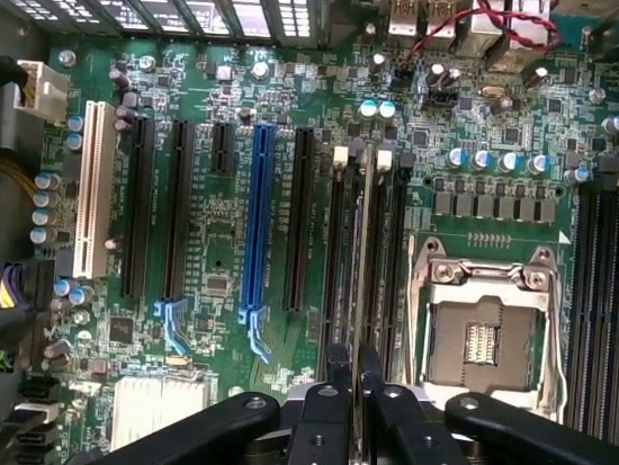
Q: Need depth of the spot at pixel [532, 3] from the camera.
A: 19.0 cm
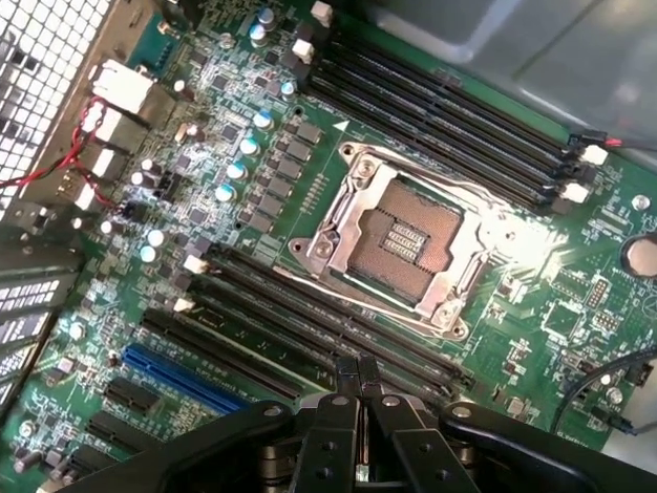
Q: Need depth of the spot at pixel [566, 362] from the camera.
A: 20.6 cm
